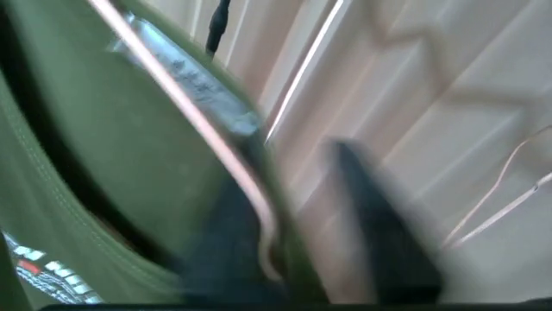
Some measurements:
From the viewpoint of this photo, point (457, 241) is 58.3cm away.
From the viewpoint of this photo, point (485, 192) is 51.1cm away.
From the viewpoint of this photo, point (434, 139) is 52.7cm away.
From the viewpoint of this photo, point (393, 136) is 57.2cm away.
